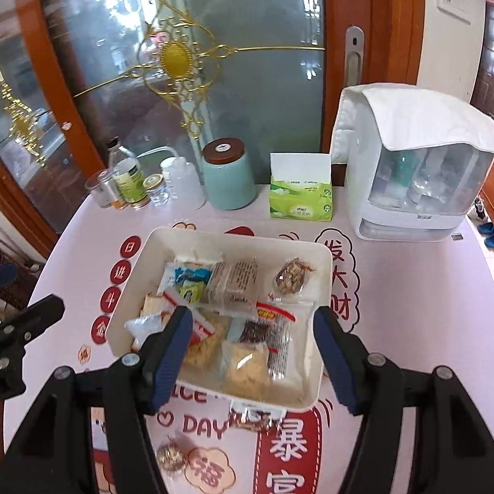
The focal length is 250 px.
> Planning a pinch grasp: is the teal canister narrower than the 20 cm finger gap?
A) No
B) Yes
B) Yes
> Of the white appliance and the teal canister, which lies nearer to the camera?
A) the teal canister
B) the white appliance
B) the white appliance
